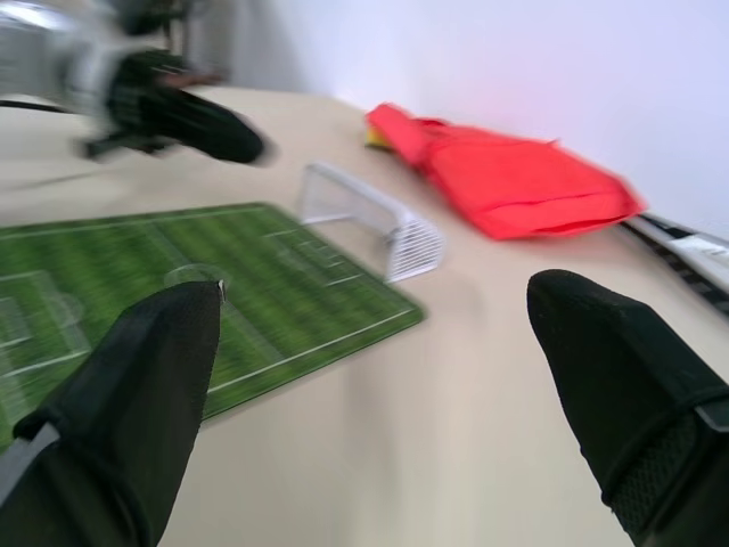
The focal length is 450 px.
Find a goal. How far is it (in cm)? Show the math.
Location: (333, 196)
Edge pixels: (305, 180), (433, 268)
Apparent size = √((433 - 305)² + (268 - 180)²) = 155 px
Actual size ≈ 12.7 cm
Depth = focal length · actual size / apparent size = 450 · 12.7 / 155 = 36.9 cm
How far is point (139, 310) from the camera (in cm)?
7.3
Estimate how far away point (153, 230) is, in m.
0.326
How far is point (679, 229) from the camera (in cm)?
57.6
